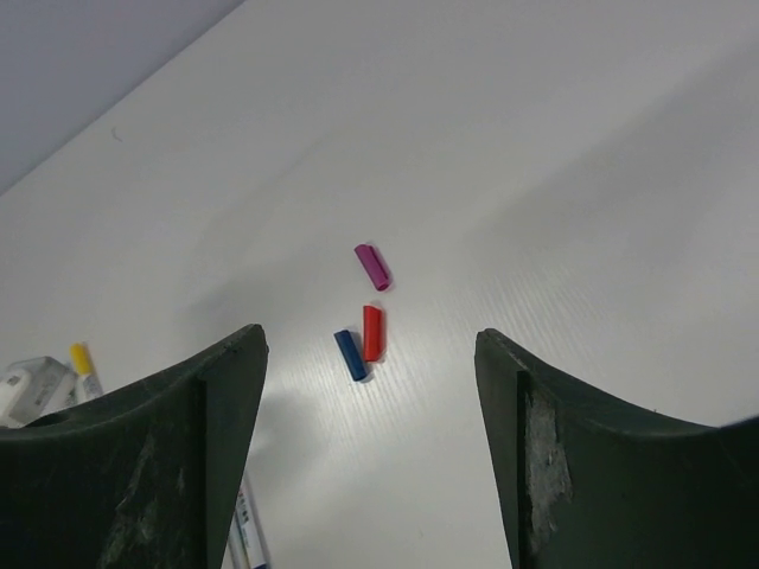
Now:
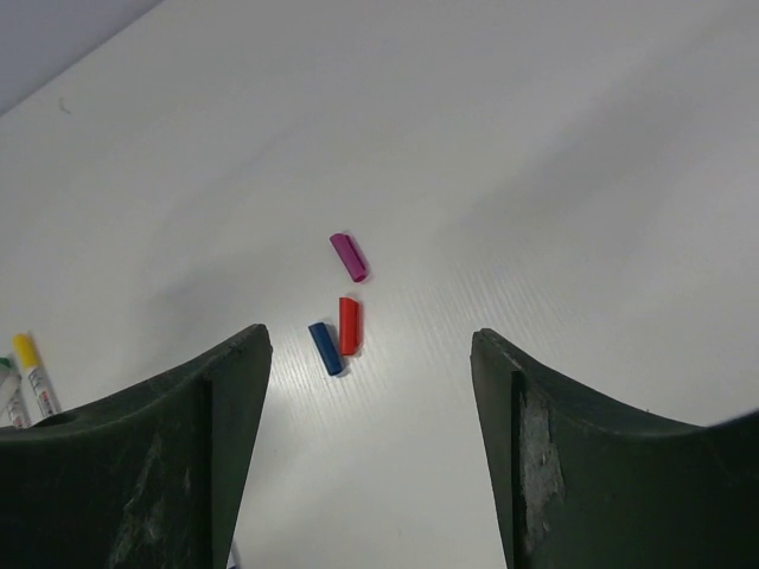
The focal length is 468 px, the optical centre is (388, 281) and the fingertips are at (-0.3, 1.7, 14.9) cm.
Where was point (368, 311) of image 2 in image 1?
[391, 318]
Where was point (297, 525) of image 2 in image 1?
[322, 523]
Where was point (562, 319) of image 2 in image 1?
[585, 325]
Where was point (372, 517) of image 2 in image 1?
[396, 518]
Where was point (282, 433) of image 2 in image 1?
[309, 437]
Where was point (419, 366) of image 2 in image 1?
[440, 372]
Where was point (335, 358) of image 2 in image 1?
[359, 364]
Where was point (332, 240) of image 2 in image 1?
[356, 250]
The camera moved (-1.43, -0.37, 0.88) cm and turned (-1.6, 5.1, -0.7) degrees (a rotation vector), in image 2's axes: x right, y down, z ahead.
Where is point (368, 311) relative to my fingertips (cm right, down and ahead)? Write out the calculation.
Same point in image 1: (391, 318)
Lens distortion: small
Corrected for the turn = (391, 318) rotated by (1.6, -5.1, 0.7) degrees = (349, 305)
Shift in x = 349 - 368 = -19 px
Pixels from centre = 349 - 388 = -39 px
Depth = (focal length * move right - pixels from centre * move ahead) / shift = (468 * (-1.43) - (-39) * 0.88) / (-19) = (-669.24 - (-34.32)) / (-19) = -634.92 / (-19) = 33.4 cm
Right of the camera = (x - centre x) * depth / focal length = (368 - 388) * 33.4 / 468 = -1.4 cm
Down from the camera = (y - centre y) * depth / focal length = (311 - 281) * 33.4 / 468 = 2.1 cm
Offset = (right, down, depth) - fingertips = (-1.4, 2.1, 33.4) - (-0.3, 1.7, 14.9) = (-1.1, 0.4, 18.5) cm
Would the fingertips close on that exact spot? no
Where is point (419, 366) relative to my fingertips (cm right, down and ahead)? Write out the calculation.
Same point in image 1: (440, 372)
Lens distortion: small
Corrected for the turn = (440, 372) rotated by (1.6, -5.1, 0.7) degrees = (397, 358)
Shift in x = 397 - 419 = -22 px
Pixels from centre = 397 - 388 = 9 px
Depth = (focal length * move right - pixels from centre * move ahead) / shift = (468 * (-1.43) - 9 * 0.88) / (-22) = (-669.24 - 7.92) / (-22) = -677.16 / (-22) = 30.8 cm
Right of the camera = (x - centre x) * depth / focal length = (419 - 388) * 30.8 / 468 = 2.0 cm
Down from the camera = (y - centre y) * depth / focal length = (366 - 281) * 30.8 / 468 = 5.6 cm
Offset = (right, down, depth) - fingertips = (2.0, 5.6, 30.8) - (-0.3, 1.7, 14.9) = (2.3, 3.9, 15.9) cm
Would the fingertips close on that exact spot? no
